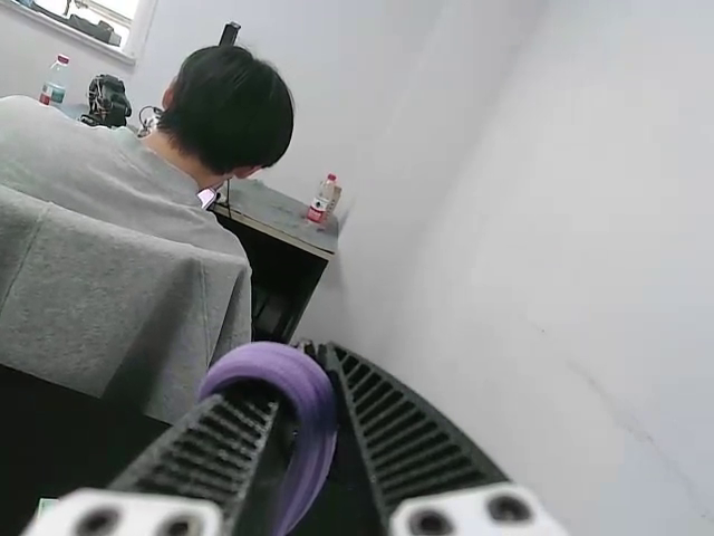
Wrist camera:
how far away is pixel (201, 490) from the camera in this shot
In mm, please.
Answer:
83 mm
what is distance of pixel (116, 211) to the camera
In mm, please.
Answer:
668 mm
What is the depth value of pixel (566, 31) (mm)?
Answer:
1365 mm
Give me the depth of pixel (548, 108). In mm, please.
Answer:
1271 mm
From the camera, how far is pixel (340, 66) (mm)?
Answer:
2216 mm
